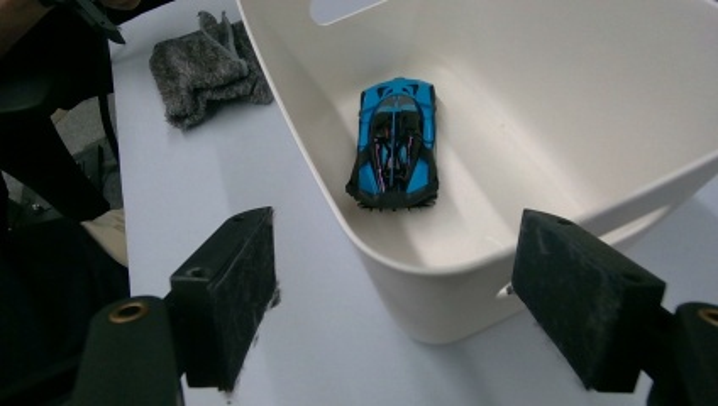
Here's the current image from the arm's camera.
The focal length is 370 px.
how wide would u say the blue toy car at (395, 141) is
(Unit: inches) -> It's about 2.4 in across.
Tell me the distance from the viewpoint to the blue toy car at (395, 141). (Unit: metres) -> I'd estimate 0.291 m.
